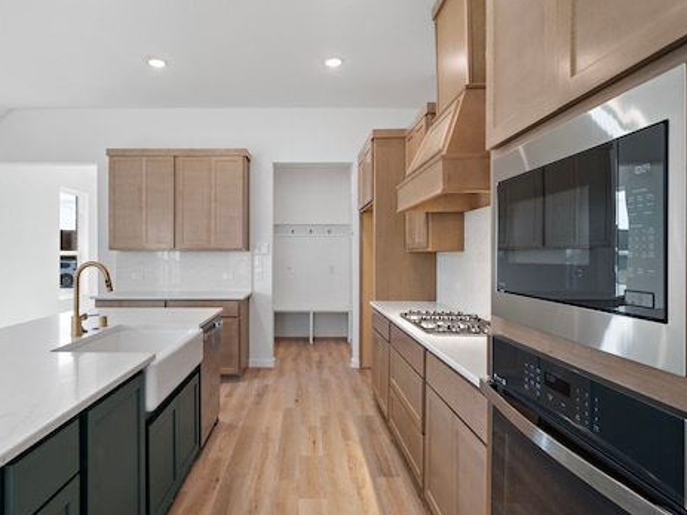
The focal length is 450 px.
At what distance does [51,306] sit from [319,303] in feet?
13.3

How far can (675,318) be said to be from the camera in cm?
69

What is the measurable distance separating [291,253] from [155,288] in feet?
6.66

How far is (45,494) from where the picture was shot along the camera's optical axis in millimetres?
1072

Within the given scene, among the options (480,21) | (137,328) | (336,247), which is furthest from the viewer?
(336,247)

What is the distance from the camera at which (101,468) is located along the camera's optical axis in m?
1.38

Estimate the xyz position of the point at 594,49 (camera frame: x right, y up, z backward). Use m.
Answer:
(0.47, 0.39, -0.89)

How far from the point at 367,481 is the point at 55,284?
6.13 meters

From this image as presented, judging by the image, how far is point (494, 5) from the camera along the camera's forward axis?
1335mm

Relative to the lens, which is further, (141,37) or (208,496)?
(141,37)

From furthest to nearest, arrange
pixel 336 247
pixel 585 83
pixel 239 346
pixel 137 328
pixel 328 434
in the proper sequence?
pixel 336 247, pixel 239 346, pixel 328 434, pixel 137 328, pixel 585 83

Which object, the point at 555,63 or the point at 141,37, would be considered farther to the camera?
the point at 141,37

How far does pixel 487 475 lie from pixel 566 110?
3.44ft

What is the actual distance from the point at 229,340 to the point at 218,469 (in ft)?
6.44

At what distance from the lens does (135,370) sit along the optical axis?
64.0 inches

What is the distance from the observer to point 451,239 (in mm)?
3247

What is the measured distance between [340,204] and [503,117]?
5.20m

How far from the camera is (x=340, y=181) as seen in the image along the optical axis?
6403mm

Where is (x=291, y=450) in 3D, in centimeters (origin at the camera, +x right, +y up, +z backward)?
(-35, -126, -296)

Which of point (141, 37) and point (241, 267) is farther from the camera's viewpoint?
point (241, 267)

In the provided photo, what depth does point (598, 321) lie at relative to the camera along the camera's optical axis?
88cm

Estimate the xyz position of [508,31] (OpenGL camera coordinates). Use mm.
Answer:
(435, 604, -1248)

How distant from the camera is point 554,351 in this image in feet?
3.48
